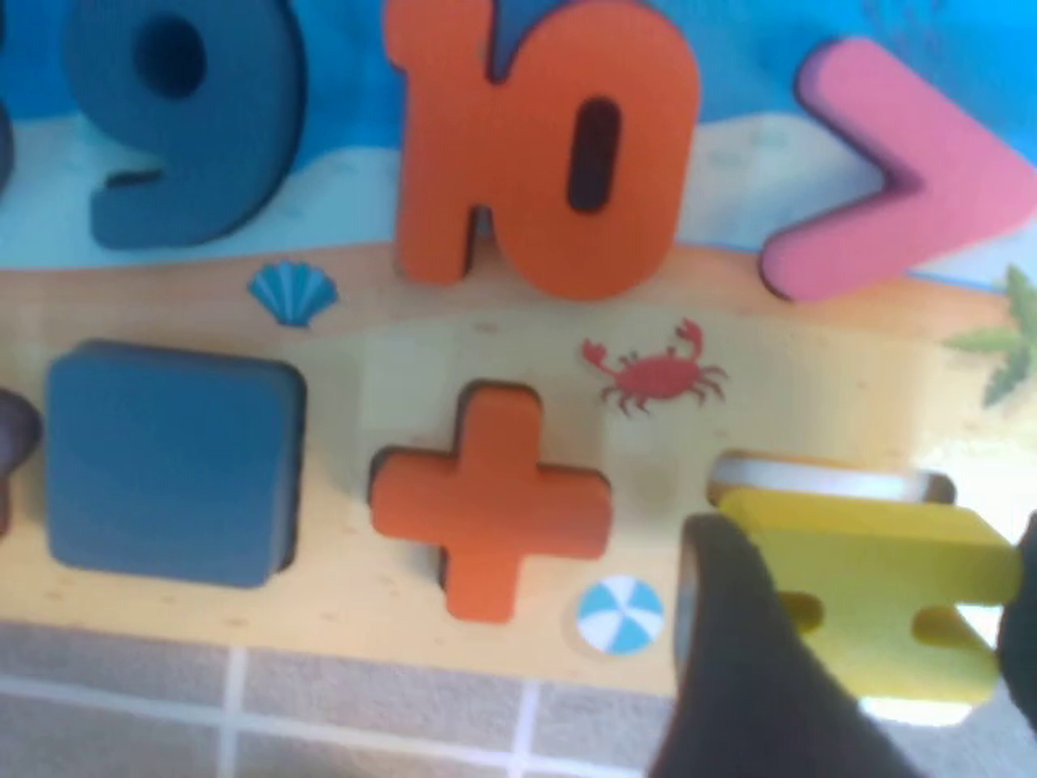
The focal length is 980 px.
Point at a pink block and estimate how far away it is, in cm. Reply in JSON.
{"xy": [963, 190], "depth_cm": 12.6}
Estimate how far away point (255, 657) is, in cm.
16.1
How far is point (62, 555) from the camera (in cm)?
14.3
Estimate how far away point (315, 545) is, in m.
0.15
